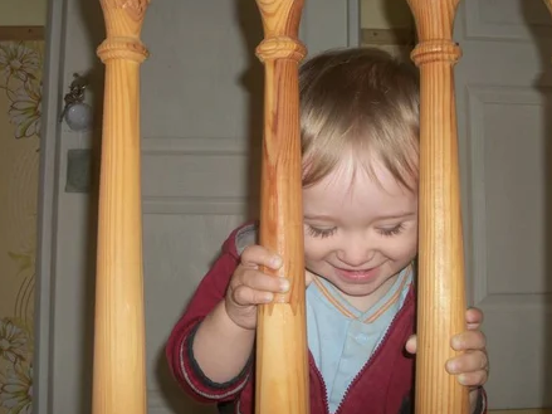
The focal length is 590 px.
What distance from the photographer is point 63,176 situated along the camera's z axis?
178cm

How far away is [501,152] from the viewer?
1.77 m

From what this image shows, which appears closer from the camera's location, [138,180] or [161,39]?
[138,180]

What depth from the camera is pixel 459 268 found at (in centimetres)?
43

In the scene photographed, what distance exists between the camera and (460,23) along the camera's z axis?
180cm

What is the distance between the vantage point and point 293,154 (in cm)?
42

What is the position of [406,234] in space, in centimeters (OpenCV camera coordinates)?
(16, 3, 75)

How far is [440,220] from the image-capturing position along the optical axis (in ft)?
1.39

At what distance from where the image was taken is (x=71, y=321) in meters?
1.75

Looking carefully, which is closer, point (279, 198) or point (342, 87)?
point (279, 198)

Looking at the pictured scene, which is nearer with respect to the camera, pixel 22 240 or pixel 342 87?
pixel 342 87

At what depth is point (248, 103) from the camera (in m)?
1.82

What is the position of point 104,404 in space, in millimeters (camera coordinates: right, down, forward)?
(-123, 142, 414)

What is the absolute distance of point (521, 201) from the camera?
1.77 metres

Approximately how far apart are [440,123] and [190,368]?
0.45 meters

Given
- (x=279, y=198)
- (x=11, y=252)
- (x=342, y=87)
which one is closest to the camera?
(x=279, y=198)

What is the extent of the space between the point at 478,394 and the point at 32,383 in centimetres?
139

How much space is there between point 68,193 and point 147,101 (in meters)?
0.38

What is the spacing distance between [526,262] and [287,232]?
5.00ft

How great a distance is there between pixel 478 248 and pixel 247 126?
30.6 inches

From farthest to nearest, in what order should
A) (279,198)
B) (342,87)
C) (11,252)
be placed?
(11,252)
(342,87)
(279,198)

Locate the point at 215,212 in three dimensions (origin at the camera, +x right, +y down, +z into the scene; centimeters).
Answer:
(-19, 2, 181)

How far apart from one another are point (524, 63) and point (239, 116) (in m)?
0.88
